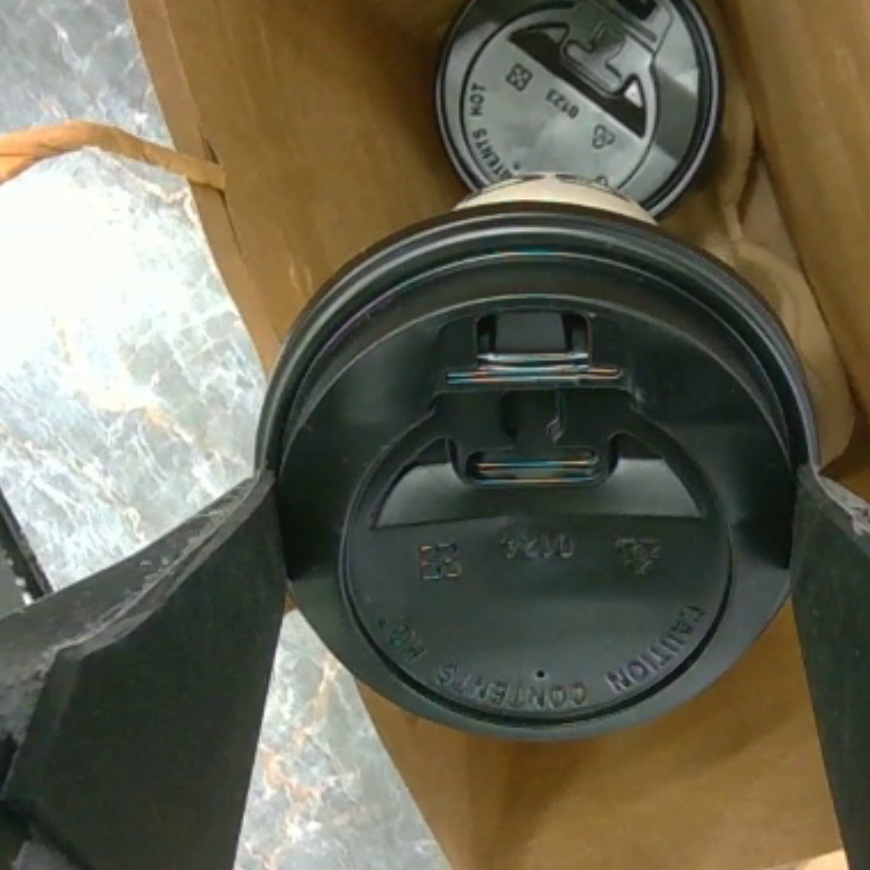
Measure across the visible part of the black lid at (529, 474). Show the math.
True size ≈ 8.1 cm
Edges: (479, 732), (582, 209)
Apparent size = √((582 - 479)² + (732 - 209)²) = 533 px
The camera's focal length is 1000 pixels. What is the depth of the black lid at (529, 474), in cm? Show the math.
Distance = focal length · true size / apparent size = 1000 · 8.1 / 533 = 15.2 cm
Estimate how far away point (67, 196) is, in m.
0.388
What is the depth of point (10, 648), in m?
0.085
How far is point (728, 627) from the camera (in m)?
0.150
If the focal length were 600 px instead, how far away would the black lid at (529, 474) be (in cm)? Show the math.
Distance = focal length · true size / apparent size = 600 · 8.1 / 533 = 9.1 cm
